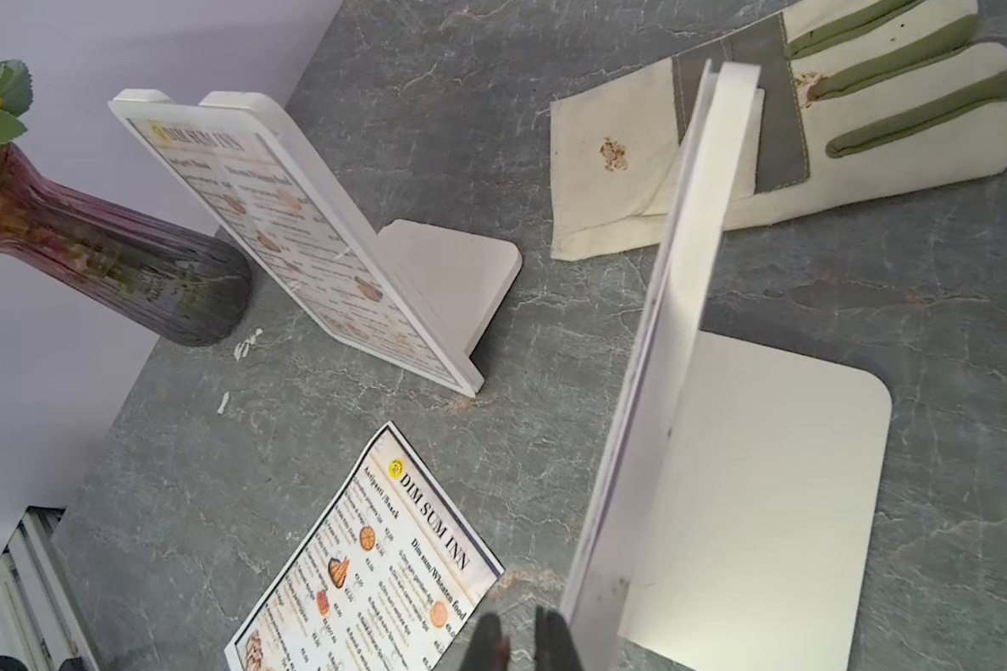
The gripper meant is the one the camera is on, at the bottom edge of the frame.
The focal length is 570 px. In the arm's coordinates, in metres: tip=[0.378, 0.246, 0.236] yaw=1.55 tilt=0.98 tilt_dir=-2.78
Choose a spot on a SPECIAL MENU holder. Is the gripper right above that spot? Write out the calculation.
SPECIAL MENU holder: at (404, 292)
Going straight down, the gripper lands at: (739, 619)
Error right in the picture ≈ -0.135 m
Error up in the picture ≈ 0.147 m
Picture right, in the arm's axes = (cos(yaw), sin(yaw)) = (cos(1.55), sin(1.55)) = (0.021, 1.000)
Picture up, in the arm's axes = (-sin(yaw), cos(yaw)) = (-1.000, 0.021)
Move = error right * picture right + error up * picture up = -0.135 * (0.021, 1.000) + 0.147 * (-1.000, 0.021) = (-0.150, -0.132) m
New position = tip + move = (0.378, 0.246) + (-0.150, -0.132) = (0.228, 0.114) m
Length of the move = sqrt((-0.150)^2 + (-0.132)^2) = 0.200 m
Lined up (within 0.02 m)? 0.200 >= 0.02, so no
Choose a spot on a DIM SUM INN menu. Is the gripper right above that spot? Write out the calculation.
DIM SUM INN menu: at (376, 592)
Going straight down, the gripper lands at: (739, 619)
Error right in the picture ≈ -0.228 m
Error up in the picture ≈ 0.009 m
Picture right, in the arm's axes = (cos(yaw), sin(yaw)) = (cos(1.55), sin(1.55)) = (0.021, 1.000)
Picture up, in the arm's axes = (-sin(yaw), cos(yaw)) = (-1.000, 0.021)
Move = error right * picture right + error up * picture up = -0.228 * (0.021, 1.000) + 0.009 * (-1.000, 0.021) = (-0.014, -0.228) m
New position = tip + move = (0.378, 0.246) + (-0.014, -0.228) = (0.364, 0.018) m
Length of the move = sqrt((-0.014)^2 + (-0.228)^2) = 0.228 m
Lined up (within 0.02 m)? 0.228 >= 0.02, so no
